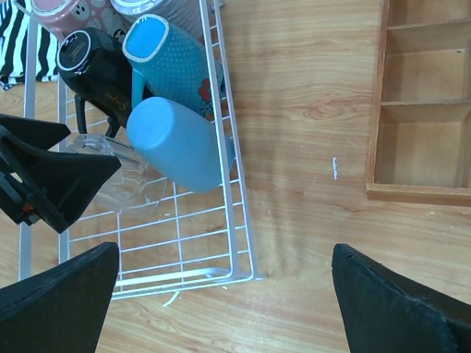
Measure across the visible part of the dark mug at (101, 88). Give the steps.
Real size ≈ 12.5 cm
Edge pixels: (81, 30), (116, 132)
Apparent size = √((116 − 81)² + (132 − 30)²) = 108 px
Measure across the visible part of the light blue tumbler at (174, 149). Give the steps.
Real size ≈ 6.6 cm
Edge pixels: (159, 172), (199, 114)
Apparent size = √((199 − 159)² + (172 − 114)²) = 70 px
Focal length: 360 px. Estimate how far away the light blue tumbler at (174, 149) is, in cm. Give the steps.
Distance from the camera = focal length × real size ÷ apparent size = 360 × 6.6 ÷ 70 = 33.9 cm
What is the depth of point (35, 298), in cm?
9.0
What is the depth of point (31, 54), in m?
0.490
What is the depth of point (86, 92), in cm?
38.7
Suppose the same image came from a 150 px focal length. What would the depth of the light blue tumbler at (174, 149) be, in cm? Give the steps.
Distance from the camera = focal length × real size ÷ apparent size = 150 × 6.6 ÷ 70 = 14.1 cm
